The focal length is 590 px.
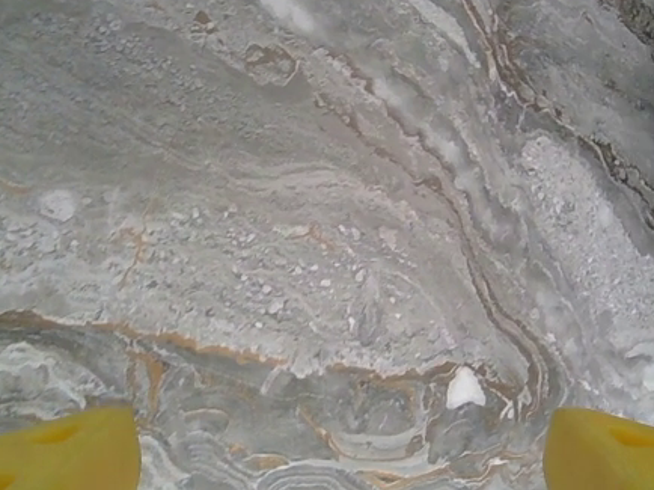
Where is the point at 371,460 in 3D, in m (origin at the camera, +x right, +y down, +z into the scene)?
(0.017, 0.084, 0.235)

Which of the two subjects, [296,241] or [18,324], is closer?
[18,324]

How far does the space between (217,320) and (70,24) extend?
112 millimetres

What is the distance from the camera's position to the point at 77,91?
0.194m

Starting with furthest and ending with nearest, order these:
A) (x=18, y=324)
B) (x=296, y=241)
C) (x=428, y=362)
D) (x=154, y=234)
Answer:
(x=428, y=362) > (x=296, y=241) > (x=154, y=234) > (x=18, y=324)

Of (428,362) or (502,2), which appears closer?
(428,362)

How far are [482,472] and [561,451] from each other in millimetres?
188

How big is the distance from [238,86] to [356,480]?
0.515 ft

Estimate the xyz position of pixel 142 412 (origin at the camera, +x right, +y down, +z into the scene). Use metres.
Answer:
(-0.061, 0.055, 0.198)

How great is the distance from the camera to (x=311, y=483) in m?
0.223

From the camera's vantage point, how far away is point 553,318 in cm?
28.6

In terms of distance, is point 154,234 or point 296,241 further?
point 296,241

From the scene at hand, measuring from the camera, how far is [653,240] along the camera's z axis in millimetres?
326

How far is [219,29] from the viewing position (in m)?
0.218

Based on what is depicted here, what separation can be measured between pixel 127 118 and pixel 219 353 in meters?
0.087

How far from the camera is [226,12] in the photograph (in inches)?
8.63

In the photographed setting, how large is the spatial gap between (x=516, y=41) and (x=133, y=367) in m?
0.231

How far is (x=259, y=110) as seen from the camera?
223mm

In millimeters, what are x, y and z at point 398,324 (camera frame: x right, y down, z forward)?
(29, 33, 245)

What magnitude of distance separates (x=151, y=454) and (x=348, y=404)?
0.075 meters

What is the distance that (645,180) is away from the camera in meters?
0.327

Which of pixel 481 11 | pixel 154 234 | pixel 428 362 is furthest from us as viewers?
pixel 481 11

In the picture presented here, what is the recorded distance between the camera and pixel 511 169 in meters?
0.281
